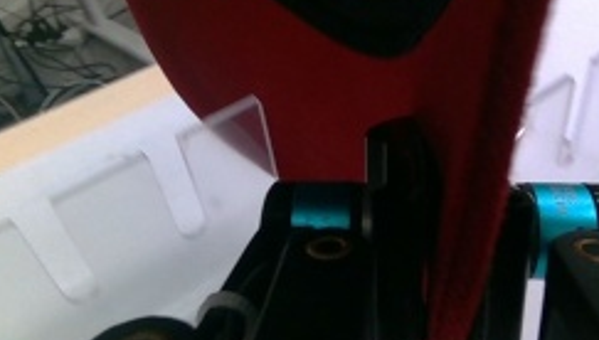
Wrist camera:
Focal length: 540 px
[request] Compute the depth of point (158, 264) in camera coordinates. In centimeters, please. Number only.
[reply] 19.5
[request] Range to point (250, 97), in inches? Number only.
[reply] 6.6
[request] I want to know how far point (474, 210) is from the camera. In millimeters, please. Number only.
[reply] 70
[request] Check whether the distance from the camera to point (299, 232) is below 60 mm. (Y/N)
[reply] N
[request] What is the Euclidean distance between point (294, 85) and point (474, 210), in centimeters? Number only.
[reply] 7.2
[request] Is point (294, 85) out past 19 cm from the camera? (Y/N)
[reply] N
